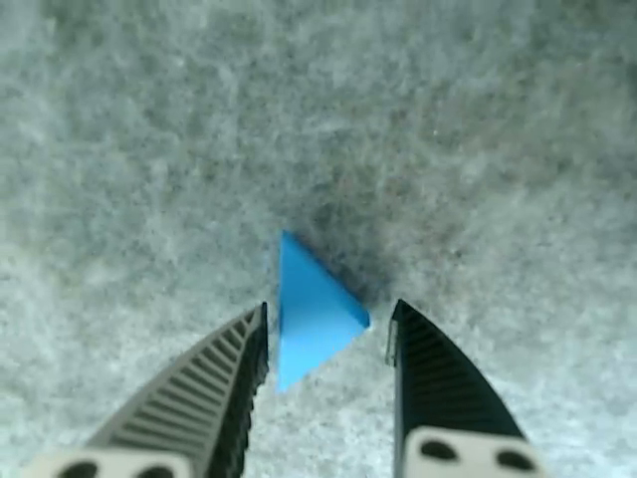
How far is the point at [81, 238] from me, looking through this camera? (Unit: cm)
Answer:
Roughly 11.6 centimeters
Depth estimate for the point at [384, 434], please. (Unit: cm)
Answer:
Roughly 14.7 centimeters
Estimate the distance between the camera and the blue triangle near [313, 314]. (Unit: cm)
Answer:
Roughly 11.8 centimeters
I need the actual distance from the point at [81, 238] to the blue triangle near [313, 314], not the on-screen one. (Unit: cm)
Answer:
Roughly 6.2 centimeters
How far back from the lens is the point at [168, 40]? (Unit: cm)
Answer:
Roughly 9.9 centimeters
